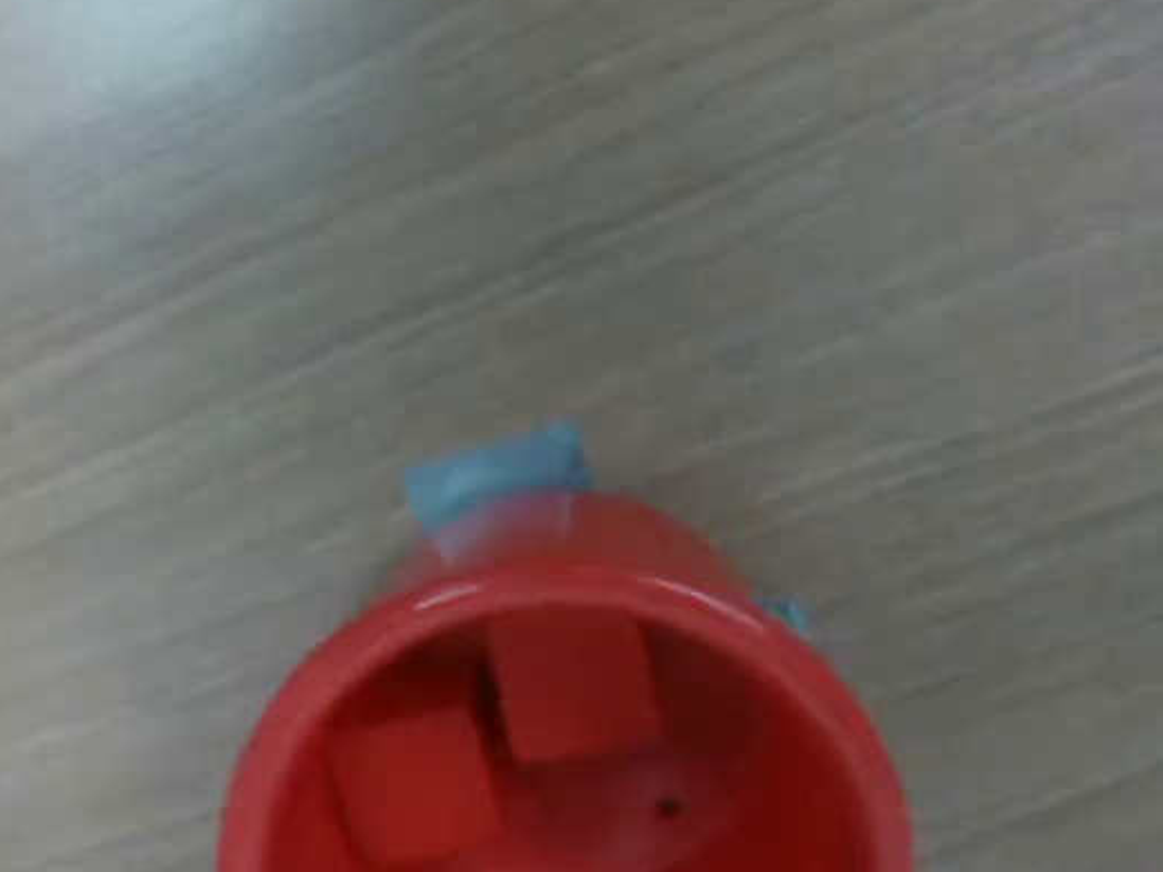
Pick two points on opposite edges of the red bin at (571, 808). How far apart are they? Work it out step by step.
Physical size ≈ 8.5 cm
Edge pixels: (251, 738), (877, 738)
Apparent size = 877 − 251 = 626 px
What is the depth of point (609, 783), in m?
0.259
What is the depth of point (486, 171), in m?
0.241
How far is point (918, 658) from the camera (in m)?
0.256
